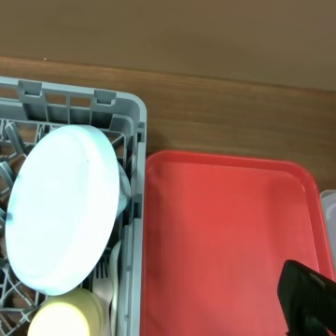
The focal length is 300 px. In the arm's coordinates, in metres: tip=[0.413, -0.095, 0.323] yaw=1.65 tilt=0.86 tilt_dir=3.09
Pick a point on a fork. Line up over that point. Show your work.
Fork: at (106, 281)
Where the gripper would land: (93, 287)
Gap right in the picture ≈ 0.015 m
Gap up in the picture ≈ 0.008 m
Picture right, in the arm's axes = (cos(yaw), sin(yaw)) = (cos(1.65), sin(1.65)) = (-0.079, 0.997)
Picture up, in the arm's axes = (-sin(yaw), cos(yaw)) = (-0.997, -0.079)
Move = gap right * picture right + gap up * picture up = 0.015 * (-0.079, 0.997) + 0.008 * (-0.997, -0.079) = (-0.009, 0.014) m
New position = tip + move = (0.413, -0.095) + (-0.009, 0.014) = (0.404, -0.081) m
Distance to move = sqrt((-0.009)^2 + 0.014^2) = 0.017 m
Lined up to begin with (within 0.02 m)? 0.017 < 0.02, so yes
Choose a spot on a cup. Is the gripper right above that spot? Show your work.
Cup: at (67, 315)
Where the gripper would land: (93, 287)
Gap right in the picture ≈ -0.026 m
Gap up in the picture ≈ -0.026 m
Picture right, in the arm's axes = (cos(yaw), sin(yaw)) = (cos(1.65), sin(1.65)) = (-0.079, 0.997)
Picture up, in the arm's axes = (-sin(yaw), cos(yaw)) = (-0.997, -0.079)
Move = gap right * picture right + gap up * picture up = -0.026 * (-0.079, 0.997) + (-0.026) * (-0.997, -0.079) = (0.028, -0.024) m
New position = tip + move = (0.413, -0.095) + (0.028, -0.024) = (0.441, -0.119) m
Distance to move = sqrt(0.028^2 + (-0.024)^2) = 0.037 m
Lined up (within 0.02 m)? 0.037 >= 0.02, so no
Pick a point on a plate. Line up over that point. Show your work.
Plate: at (64, 210)
Where the gripper would land: (93, 287)
Gap right in the picture ≈ -0.037 m
Gap up in the picture ≈ 0.069 m
Picture right, in the arm's axes = (cos(yaw), sin(yaw)) = (cos(1.65), sin(1.65)) = (-0.079, 0.997)
Picture up, in the arm's axes = (-sin(yaw), cos(yaw)) = (-0.997, -0.079)
Move = gap right * picture right + gap up * picture up = -0.037 * (-0.079, 0.997) + 0.069 * (-0.997, -0.079) = (-0.066, -0.042) m
New position = tip + move = (0.413, -0.095) + (-0.066, -0.042) = (0.347, -0.137) m
Distance to move = sqrt((-0.066)^2 + (-0.042)^2) = 0.078 m
Lined up to begin with (within 0.02 m)? 0.078 >= 0.02, so no
